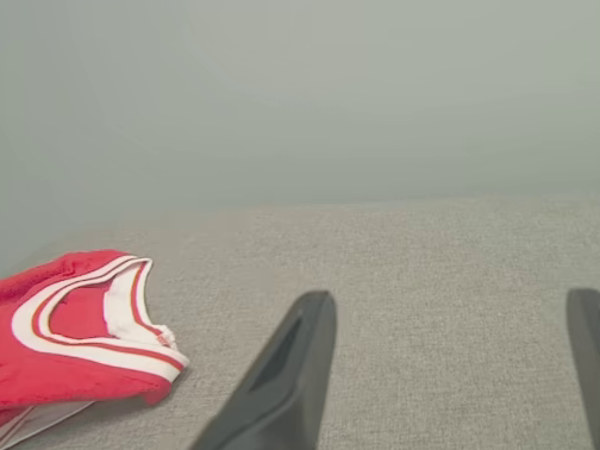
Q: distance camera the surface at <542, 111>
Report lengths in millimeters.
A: About 715 millimeters from the camera.
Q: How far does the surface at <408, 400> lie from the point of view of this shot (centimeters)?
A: Somewhere near 27.7 centimeters.
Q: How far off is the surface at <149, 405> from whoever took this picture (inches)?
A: Around 12.5 inches.
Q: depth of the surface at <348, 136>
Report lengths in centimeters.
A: Roughly 78.3 centimeters.
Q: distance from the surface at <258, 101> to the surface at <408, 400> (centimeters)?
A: Roughly 56.8 centimeters.
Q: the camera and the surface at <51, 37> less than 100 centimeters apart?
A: Yes.
